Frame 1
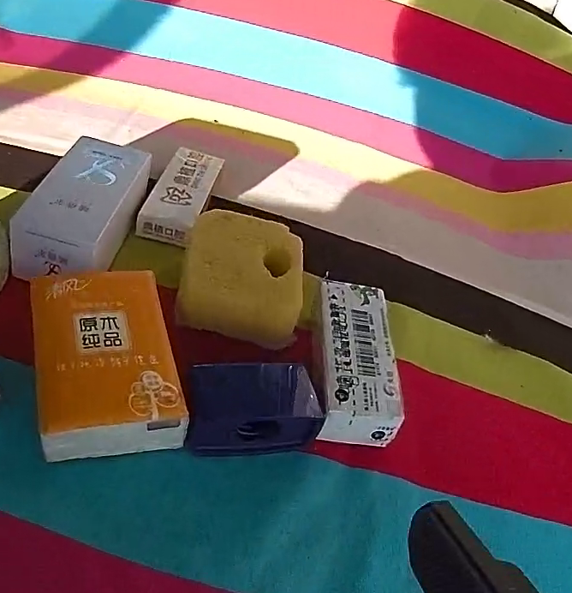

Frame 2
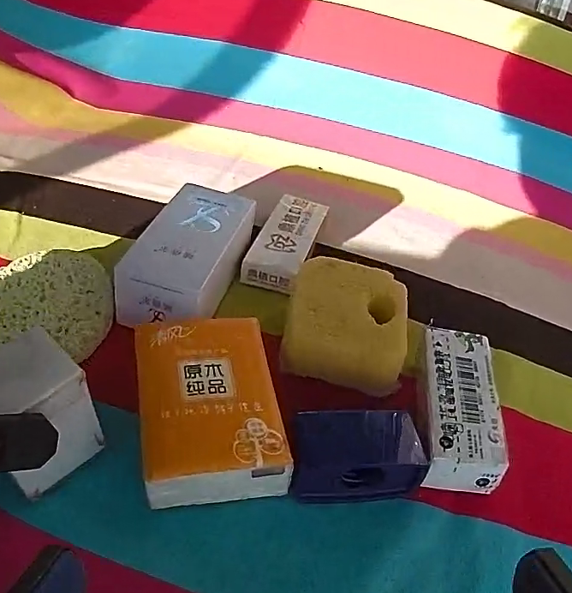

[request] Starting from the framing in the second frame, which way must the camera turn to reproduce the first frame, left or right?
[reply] right
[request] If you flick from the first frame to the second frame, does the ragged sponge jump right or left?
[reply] right
